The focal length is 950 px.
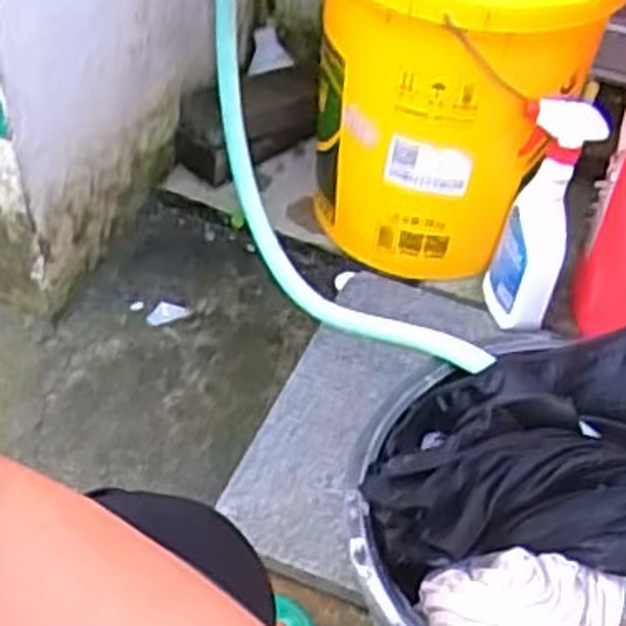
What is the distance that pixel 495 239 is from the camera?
1093 millimetres

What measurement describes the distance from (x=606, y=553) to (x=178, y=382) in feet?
1.706

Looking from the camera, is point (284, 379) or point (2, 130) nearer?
point (2, 130)

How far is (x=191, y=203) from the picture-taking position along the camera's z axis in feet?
4.008

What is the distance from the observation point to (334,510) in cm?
91.8

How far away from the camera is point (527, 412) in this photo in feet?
2.574

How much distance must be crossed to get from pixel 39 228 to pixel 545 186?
1.719 feet

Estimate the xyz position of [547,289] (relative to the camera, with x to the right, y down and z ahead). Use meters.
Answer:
(0.257, -0.021, 1.078)

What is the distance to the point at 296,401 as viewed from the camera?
1011 millimetres

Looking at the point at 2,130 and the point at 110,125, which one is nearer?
the point at 2,130

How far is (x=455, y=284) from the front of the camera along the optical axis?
3.793ft

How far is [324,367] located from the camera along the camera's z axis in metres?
1.044

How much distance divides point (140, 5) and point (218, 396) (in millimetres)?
410

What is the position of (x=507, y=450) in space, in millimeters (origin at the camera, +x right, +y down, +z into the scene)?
(149, 107, 727)

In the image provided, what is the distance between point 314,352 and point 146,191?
31.7cm

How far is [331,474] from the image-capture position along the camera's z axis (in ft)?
3.137

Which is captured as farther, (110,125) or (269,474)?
(110,125)

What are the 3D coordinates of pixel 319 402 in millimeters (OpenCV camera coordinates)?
(7, 98, 1016)

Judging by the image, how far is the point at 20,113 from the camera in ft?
3.001

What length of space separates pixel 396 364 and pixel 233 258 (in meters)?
0.254

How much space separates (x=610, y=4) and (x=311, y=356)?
44.0cm
